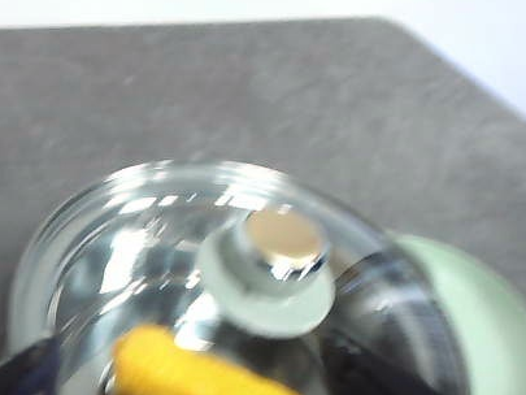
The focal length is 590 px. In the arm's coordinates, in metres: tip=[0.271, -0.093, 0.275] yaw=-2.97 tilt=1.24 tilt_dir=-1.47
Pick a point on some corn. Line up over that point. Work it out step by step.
Corn: at (217, 393)
Spot straight below the gripper: below the image
Error right in the image ≈ 0.048 m
Error up in the image ≈ 0.111 m
Image right, in the arm's axes = (cos(yaw), sin(yaw)) = (cos(-2.97), sin(-2.97)) = (-0.985, -0.171)
Image up, in the arm's axes = (-sin(yaw), cos(yaw)) = (0.171, -0.985)
Move = error right · image right + error up · image up = 0.048 · (-0.985, -0.171) + 0.111 · (0.171, -0.985) = (-0.028, -0.118) m
Goal = tip + move = (0.271, -0.093) + (-0.028, -0.118) = (0.243, -0.211) m
Distance to move = √((-0.028)² + (-0.118)²) = 0.121 m
Lined up before the move (within 0.02 m)? 0.121 ≥ 0.02, so no
